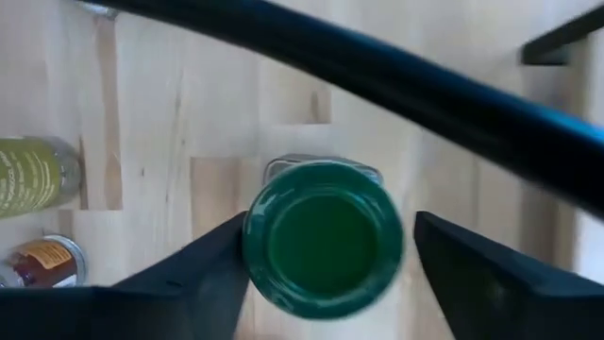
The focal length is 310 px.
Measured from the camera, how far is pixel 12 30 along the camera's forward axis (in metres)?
0.188

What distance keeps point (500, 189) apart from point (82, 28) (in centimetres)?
27.5

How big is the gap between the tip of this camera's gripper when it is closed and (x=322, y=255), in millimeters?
25

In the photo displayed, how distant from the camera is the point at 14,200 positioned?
151mm

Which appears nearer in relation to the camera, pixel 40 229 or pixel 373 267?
pixel 373 267

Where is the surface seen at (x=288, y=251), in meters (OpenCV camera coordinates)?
(-0.005, 0.022, 0.085)

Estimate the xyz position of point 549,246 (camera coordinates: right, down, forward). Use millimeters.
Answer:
(149, 46, 187)

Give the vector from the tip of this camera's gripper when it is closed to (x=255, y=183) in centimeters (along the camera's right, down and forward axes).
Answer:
(-4.3, -1.2, 8.2)

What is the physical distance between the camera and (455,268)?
0.266ft

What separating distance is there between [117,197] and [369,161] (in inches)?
6.32

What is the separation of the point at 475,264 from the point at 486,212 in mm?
135

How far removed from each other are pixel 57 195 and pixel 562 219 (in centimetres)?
27.5

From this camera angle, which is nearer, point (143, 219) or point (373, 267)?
point (373, 267)

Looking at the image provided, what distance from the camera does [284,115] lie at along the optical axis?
0.615 ft

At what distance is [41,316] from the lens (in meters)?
0.036

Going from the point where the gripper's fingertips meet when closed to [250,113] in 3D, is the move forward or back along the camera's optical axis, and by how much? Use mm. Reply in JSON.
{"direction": "forward", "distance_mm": 79}

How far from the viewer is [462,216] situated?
7.45 inches

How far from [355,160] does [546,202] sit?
0.120 meters

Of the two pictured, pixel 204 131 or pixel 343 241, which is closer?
pixel 343 241

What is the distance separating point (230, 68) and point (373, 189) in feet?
0.448

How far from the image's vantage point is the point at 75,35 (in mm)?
187

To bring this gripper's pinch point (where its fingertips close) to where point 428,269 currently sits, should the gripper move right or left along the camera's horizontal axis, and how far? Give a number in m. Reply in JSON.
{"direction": "right", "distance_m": 0.027}

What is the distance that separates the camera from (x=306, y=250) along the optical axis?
8.5 cm

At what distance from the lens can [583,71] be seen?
0.143m

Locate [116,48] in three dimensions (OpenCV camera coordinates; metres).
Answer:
(-0.118, -0.076, 0.187)
